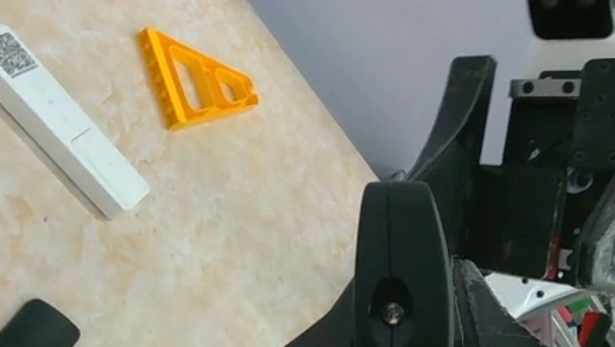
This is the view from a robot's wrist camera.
The offset in depth of the spot at pixel [142, 14] relative to the spot at pixel [513, 224] is 0.355m.
The offset in depth of the spot at pixel [373, 47] relative to the spot at pixel [585, 4] is 0.547m.
The offset in depth of the spot at pixel [230, 306] relative to the spot at pixel [465, 174] is 0.266m.
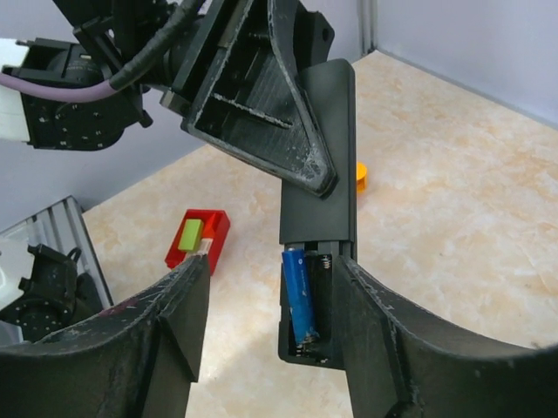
The offset in depth of the spot at pixel [278, 189] relative to the spot at pixel [289, 53] is 0.429m.
The offset in depth of the spot at pixel [316, 400] relative to the spot at pixel [138, 350] is 0.333m.
The offset in depth of the spot at pixel [274, 151] relative to the spot at pixel [143, 378] is 0.110m.
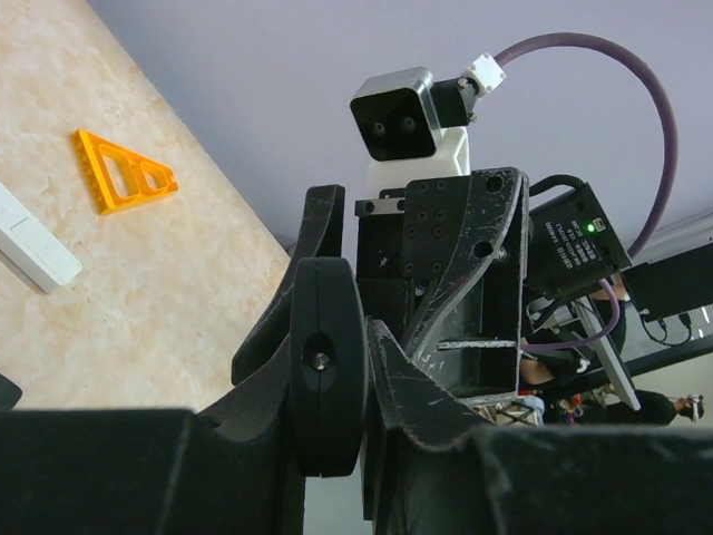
The offset in depth of the spot at pixel [568, 84] relative to the spot at pixel [681, 453] is 0.663m.
The offset in depth of the spot at pixel [683, 259] relative to the spot at pixel [195, 93] is 0.192m.
